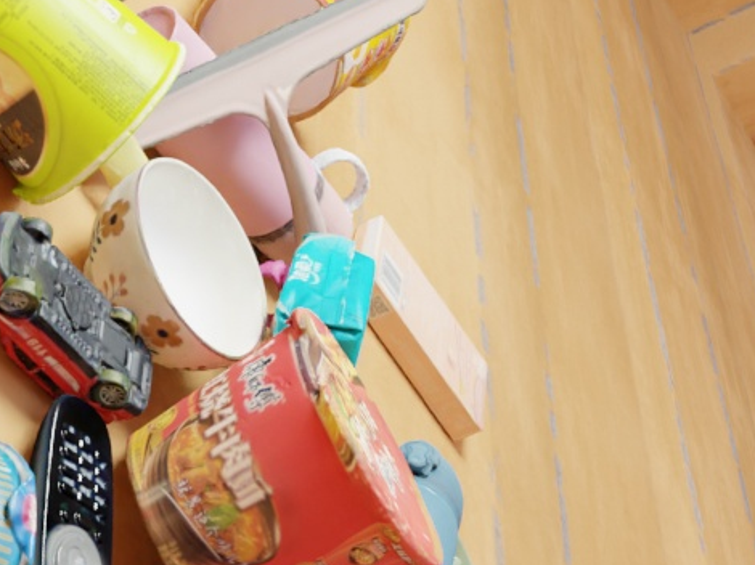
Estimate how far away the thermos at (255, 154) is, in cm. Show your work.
Edge pixels: (139, 12), (363, 197)
True span across the line of sight ≈ 17.8 cm
Span in pixels = √((363 − 139)² + (197 − 12)²) = 291 px
Focal length ≈ 1470 px
Depth = focal length × true span / span in pixels = 1470 × 17.8 / 291 = 89.9 cm
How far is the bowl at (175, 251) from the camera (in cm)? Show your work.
Edge pixels: (113, 185), (247, 354)
True span across the line of sight ≈ 11.3 cm
Span in pixels = √((247 − 113)² + (354 − 185)²) = 216 px
Depth = focal length × true span / span in pixels = 1470 × 11.3 / 216 = 76.9 cm
